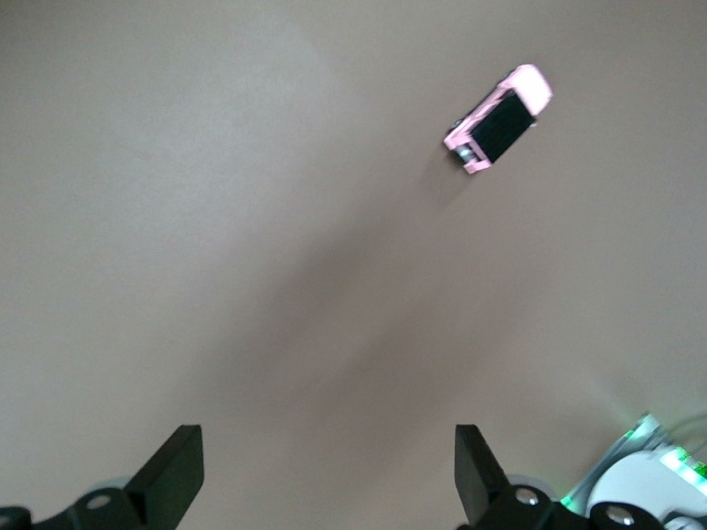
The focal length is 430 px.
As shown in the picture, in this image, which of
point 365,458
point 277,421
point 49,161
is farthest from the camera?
point 365,458

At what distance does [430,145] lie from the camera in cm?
46.4

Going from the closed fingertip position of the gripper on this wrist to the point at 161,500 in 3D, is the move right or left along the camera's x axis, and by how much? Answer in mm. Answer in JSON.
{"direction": "left", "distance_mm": 45}

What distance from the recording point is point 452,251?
0.49 m

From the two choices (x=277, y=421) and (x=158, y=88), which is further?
(x=277, y=421)

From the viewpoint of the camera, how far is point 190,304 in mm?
437

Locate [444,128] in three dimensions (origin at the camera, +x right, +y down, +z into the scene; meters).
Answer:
(0.095, -0.154, 0.464)

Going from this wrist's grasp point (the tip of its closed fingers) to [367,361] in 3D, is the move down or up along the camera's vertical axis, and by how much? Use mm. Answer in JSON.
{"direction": "down", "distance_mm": 43}

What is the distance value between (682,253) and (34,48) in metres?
0.76

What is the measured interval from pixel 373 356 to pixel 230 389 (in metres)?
0.16

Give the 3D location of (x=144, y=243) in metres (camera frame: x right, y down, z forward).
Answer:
(-0.208, -0.026, 0.417)

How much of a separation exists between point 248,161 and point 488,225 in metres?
0.28

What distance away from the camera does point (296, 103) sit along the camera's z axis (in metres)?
0.43

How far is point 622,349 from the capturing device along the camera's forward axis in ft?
1.87

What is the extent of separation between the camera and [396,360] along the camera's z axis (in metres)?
0.50

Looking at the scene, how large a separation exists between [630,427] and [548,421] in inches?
5.47

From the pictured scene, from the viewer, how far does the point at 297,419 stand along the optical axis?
0.48 metres

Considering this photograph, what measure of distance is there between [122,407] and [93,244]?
6.72 inches

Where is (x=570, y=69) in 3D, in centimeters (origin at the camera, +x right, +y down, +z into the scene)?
(24.4, -23.0, 48.5)

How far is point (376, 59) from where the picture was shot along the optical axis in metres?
0.44

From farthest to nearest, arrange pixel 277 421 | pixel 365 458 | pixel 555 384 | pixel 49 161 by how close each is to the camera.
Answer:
pixel 555 384 → pixel 365 458 → pixel 277 421 → pixel 49 161

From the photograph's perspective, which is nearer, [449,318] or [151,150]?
[151,150]

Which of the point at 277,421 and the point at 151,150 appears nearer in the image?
the point at 151,150

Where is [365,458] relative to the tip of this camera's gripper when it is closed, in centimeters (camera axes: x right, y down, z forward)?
(2.0, 16.5, 34.8)

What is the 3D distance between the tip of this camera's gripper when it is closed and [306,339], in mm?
311

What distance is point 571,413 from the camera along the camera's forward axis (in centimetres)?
57.0

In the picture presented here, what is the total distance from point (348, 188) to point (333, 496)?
36.4 centimetres
